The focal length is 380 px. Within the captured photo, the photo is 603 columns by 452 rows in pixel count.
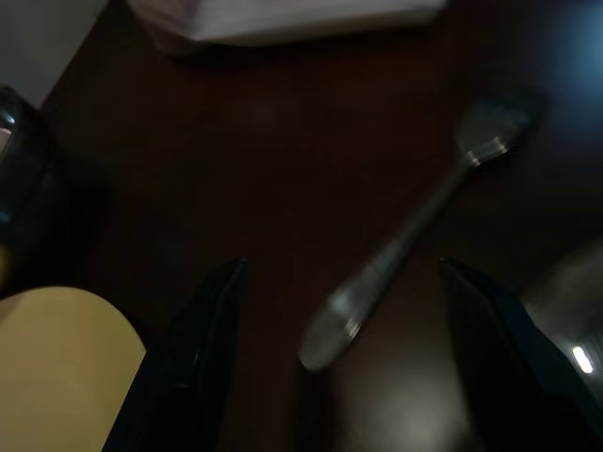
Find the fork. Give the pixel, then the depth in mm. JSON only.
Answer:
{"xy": [415, 236], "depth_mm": 163}

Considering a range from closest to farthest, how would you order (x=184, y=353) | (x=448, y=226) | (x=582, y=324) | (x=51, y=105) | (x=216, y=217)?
1. (x=184, y=353)
2. (x=582, y=324)
3. (x=448, y=226)
4. (x=216, y=217)
5. (x=51, y=105)

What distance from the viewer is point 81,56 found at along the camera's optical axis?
0.402 meters

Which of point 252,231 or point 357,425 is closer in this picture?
point 357,425

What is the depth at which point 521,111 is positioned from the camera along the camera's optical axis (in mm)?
171

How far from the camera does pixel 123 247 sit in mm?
227

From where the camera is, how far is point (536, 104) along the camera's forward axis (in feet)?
0.567

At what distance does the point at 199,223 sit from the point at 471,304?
0.161 m

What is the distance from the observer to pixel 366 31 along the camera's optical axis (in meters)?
0.247

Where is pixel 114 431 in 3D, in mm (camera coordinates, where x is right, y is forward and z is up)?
(-30, 60, -33)

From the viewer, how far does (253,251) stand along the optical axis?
0.193m

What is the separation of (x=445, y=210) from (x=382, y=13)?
13.3 cm

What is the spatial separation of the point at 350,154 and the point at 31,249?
0.191 m

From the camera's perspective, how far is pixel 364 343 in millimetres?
147

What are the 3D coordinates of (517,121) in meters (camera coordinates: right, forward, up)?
(0.094, 0.167, 0.044)

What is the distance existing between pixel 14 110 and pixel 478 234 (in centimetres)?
25.7

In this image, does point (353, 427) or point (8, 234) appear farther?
point (8, 234)

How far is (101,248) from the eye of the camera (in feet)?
0.769
